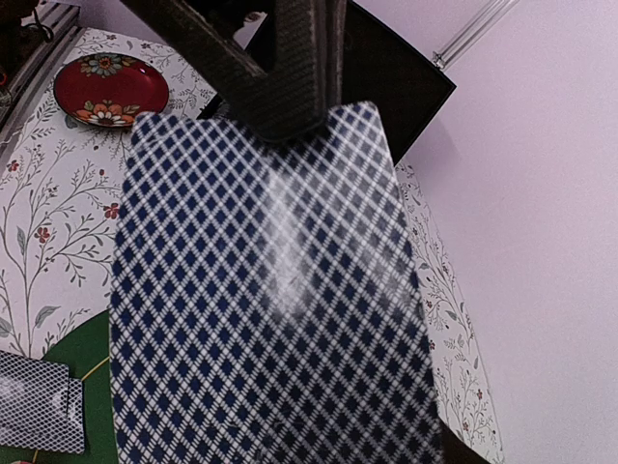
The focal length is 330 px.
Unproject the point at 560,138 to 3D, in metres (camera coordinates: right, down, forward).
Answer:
(0.425, -0.155, 0.431)

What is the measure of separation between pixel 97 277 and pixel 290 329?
271mm

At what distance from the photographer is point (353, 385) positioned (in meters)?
0.05

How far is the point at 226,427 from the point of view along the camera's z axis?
4.8 centimetres

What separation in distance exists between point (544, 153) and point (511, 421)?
46.5cm

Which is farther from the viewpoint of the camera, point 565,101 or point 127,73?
point 565,101

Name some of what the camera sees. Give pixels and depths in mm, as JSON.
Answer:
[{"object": "card", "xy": [271, 301], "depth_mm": 58}]

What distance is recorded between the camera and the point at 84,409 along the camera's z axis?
18.8cm

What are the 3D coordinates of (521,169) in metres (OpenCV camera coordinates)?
(0.375, -0.107, 0.493)

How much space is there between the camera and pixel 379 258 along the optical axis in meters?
0.06

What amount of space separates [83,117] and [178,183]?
358 mm

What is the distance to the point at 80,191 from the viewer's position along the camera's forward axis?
27.7 centimetres

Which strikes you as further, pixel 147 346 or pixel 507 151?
pixel 507 151

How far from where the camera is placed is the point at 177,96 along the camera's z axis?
0.42m

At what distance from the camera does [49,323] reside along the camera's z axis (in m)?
0.21

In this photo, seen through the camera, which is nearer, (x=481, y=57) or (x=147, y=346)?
(x=147, y=346)

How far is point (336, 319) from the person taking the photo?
0.06 m

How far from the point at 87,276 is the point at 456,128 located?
0.68 meters
